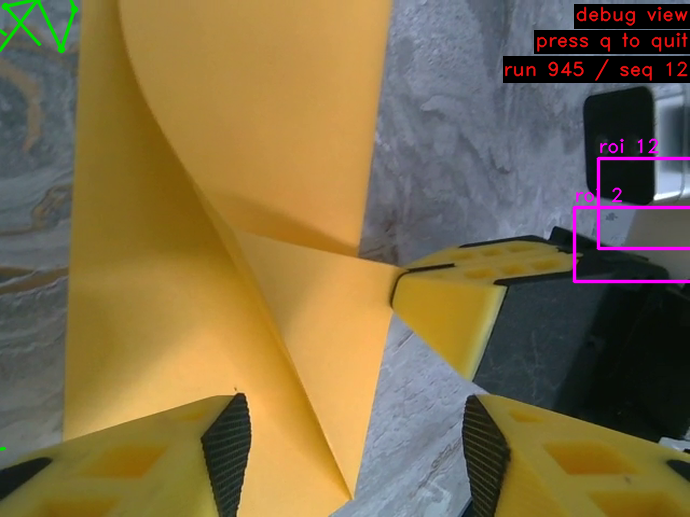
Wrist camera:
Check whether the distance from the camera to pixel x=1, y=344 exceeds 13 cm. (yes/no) No
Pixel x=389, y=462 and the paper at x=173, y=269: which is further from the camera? Pixel x=389, y=462
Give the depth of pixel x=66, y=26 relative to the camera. 7.7 cm
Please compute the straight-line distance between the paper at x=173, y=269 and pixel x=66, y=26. 5.3 cm
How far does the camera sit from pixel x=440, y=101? 18.7 cm
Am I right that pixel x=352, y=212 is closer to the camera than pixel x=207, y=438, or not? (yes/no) No
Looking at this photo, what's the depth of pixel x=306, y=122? 12.8 cm
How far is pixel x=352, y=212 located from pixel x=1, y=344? 10.5 cm
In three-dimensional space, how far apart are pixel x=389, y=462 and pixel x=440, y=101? 18.0 cm
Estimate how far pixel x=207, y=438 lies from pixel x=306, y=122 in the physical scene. 9.2 cm
